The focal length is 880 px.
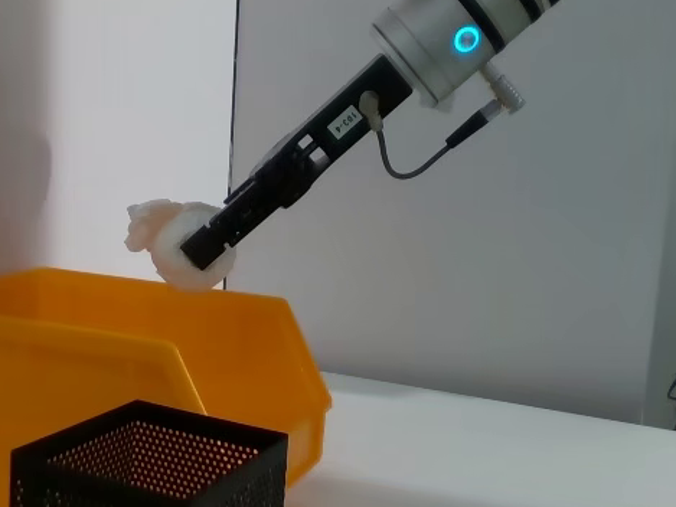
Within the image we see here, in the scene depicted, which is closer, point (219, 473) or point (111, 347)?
point (219, 473)

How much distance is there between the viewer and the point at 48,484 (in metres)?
0.29

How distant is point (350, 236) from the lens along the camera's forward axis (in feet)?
2.75

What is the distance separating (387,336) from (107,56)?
0.36m

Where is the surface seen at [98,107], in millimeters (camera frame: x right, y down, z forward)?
(-177, -109, 652)

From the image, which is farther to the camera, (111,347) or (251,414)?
(251,414)

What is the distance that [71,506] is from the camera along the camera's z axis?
0.929 ft

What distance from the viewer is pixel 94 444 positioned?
1.087ft

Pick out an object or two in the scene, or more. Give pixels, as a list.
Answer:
- paper ball (175, 239)

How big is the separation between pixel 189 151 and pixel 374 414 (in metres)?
0.28

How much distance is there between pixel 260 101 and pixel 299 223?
124mm

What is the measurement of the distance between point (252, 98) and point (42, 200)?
30.2 cm

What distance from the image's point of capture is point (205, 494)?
10.79 inches

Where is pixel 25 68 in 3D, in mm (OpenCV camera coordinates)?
(-203, -121, 573)

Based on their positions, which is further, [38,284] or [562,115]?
[562,115]

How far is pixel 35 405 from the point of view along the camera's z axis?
446 millimetres

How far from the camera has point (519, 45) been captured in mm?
779

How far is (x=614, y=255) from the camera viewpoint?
2.550 feet
